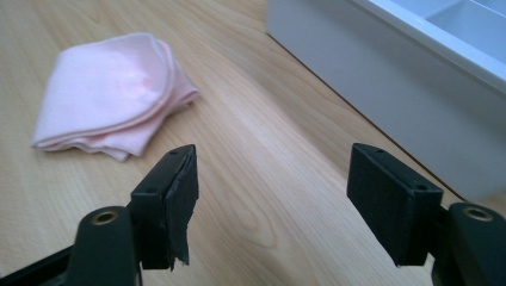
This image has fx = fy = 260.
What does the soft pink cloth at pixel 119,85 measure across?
~94 millimetres.

